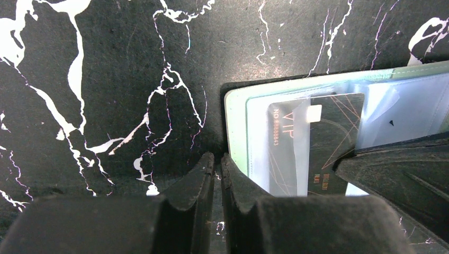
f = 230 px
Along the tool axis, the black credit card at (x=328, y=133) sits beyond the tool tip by 0.8 cm.
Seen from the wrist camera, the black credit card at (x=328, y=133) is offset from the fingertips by 7.1 cm right.
